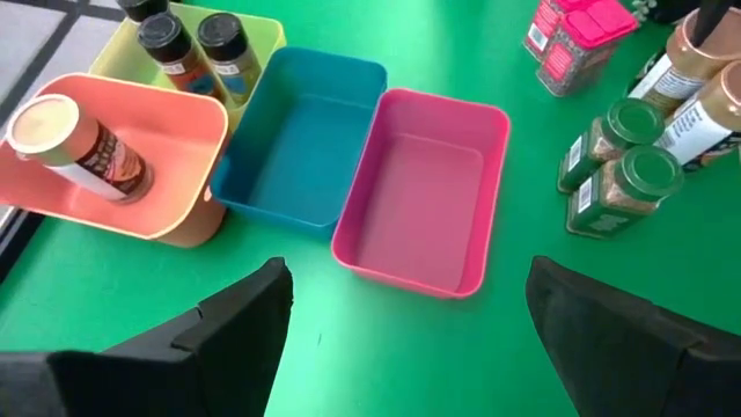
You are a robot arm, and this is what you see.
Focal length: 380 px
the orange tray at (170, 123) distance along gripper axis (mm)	325
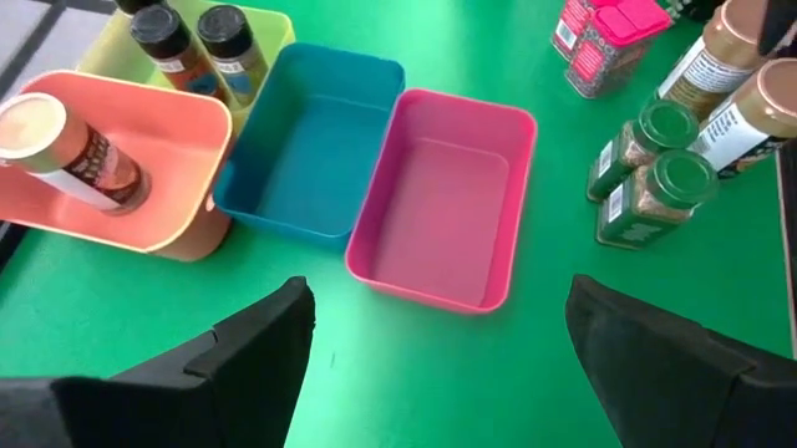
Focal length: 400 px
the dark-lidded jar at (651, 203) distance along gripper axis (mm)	195
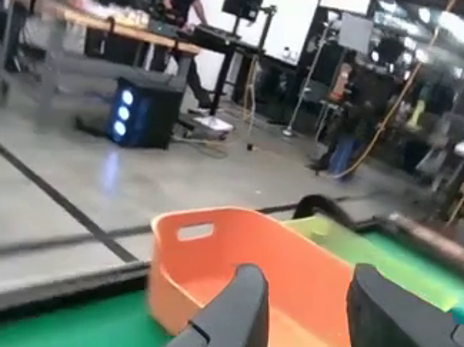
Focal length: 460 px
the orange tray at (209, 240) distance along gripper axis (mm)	306
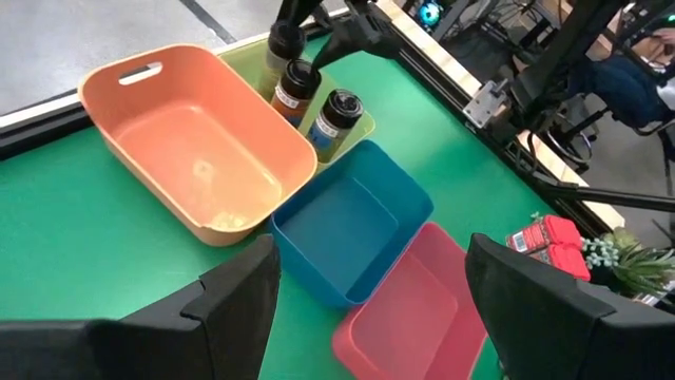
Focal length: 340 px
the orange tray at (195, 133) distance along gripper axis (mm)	314
